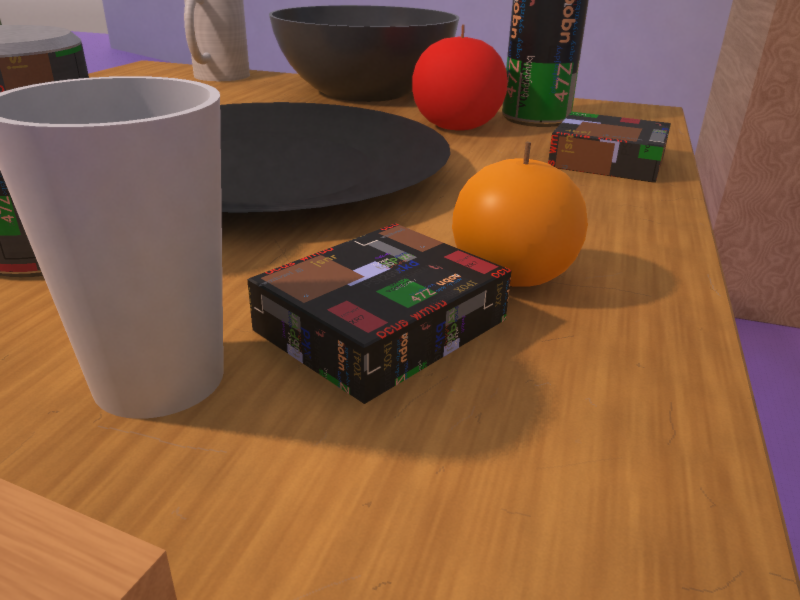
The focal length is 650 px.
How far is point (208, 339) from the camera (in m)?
0.237
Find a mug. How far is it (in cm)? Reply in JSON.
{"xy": [217, 39], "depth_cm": 73.6}
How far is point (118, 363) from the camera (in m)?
0.221
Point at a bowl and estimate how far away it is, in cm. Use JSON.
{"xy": [359, 49], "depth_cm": 60.9}
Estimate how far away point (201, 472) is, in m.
0.214
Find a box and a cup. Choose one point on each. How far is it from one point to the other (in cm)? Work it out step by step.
Box: at (609, 146), depth: about 47.7 cm
Cup: at (125, 229), depth: about 19.4 cm
Offset across the image: about 25.2 cm
Depth offset = 47.7 - 19.4 = 28.3 cm
Distance = sqrt(offset across the image^2 + depth offset^2) = sqrt(25.2^2 + 28.3^2) = 37.9 cm
